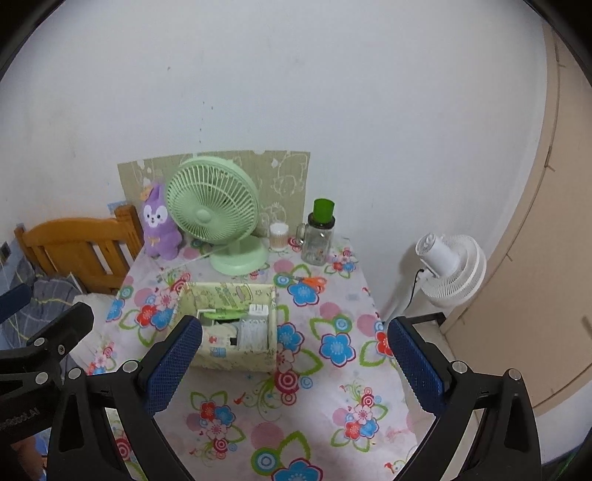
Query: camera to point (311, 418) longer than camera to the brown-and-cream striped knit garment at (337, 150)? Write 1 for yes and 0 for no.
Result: This photo doesn't show any brown-and-cream striped knit garment.
